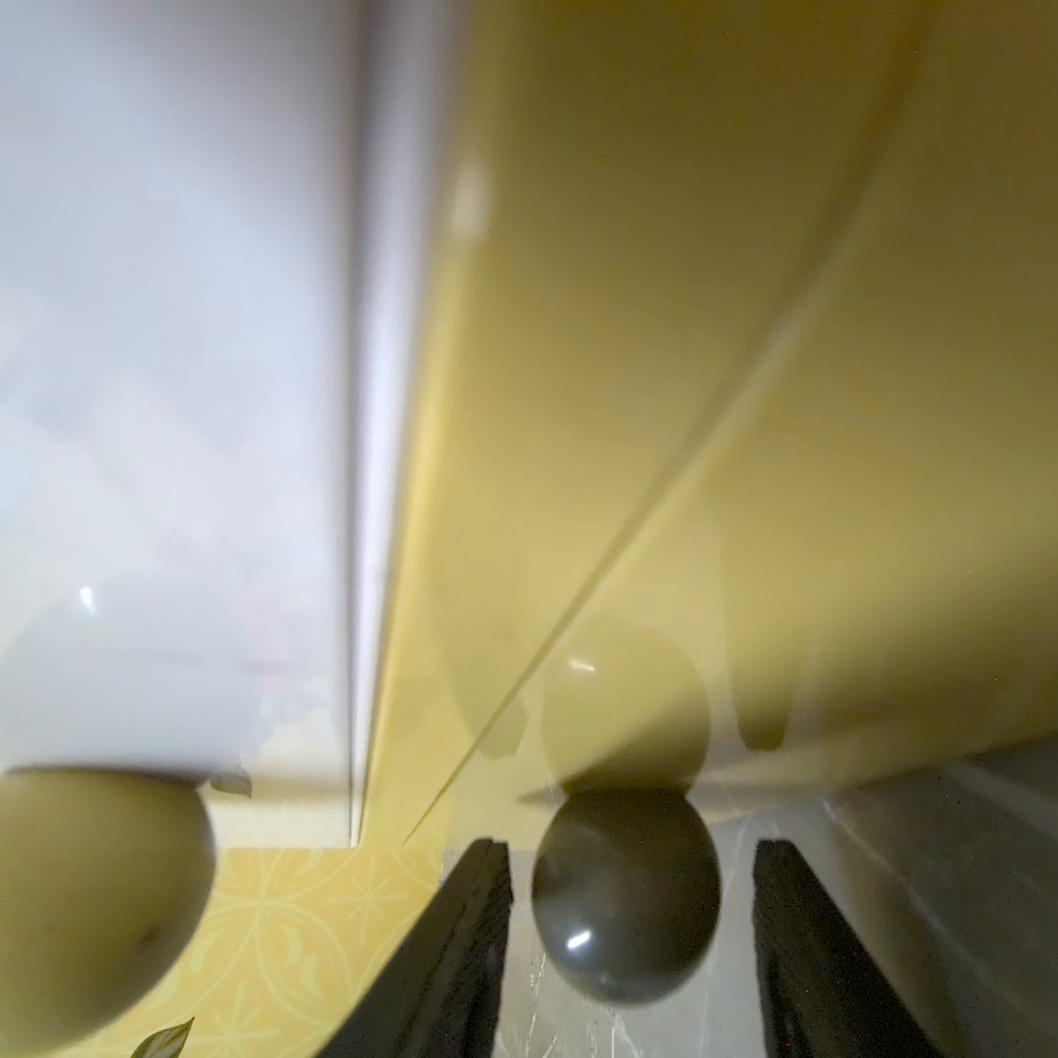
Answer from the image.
What's the distance from my viewpoint to the dark grey knob located at (626, 892)? Use mm.
Answer:
about 83 millimeters
Edge to edge, how wide is the dark grey knob located at (626, 892)? Use mm.
Answer:
about 28 millimeters
